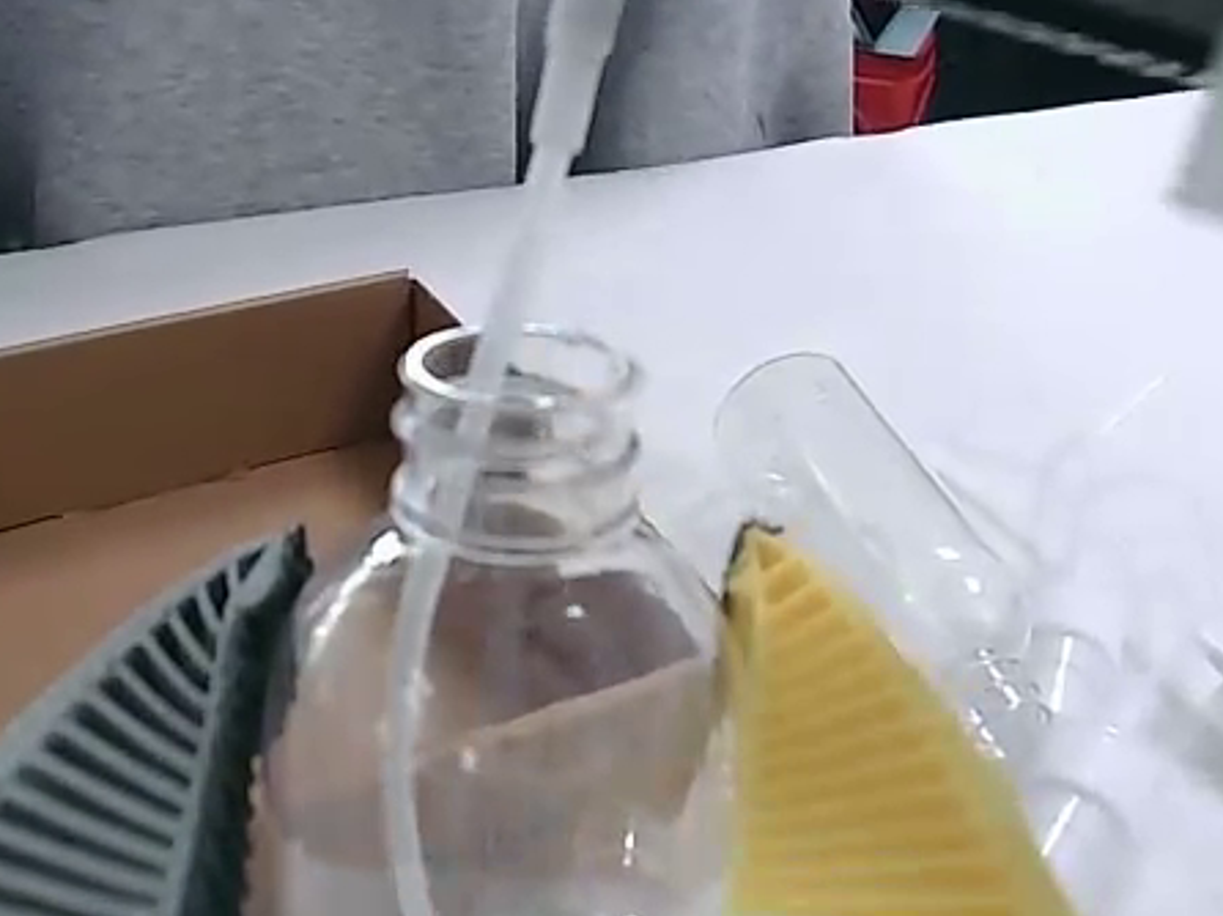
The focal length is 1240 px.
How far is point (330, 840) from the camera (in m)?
0.111
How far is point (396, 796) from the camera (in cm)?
10.9
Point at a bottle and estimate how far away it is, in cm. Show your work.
Position in the image: (574, 725)
Endpoints: (283, 673), (722, 673)
Apparent size = 722 − 283 = 439 px
True size ≈ 4.0 cm
Depth = focal length × true size ÷ apparent size = 1240 × 4.0 ÷ 439 = 11.3 cm
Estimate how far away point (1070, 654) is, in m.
0.336
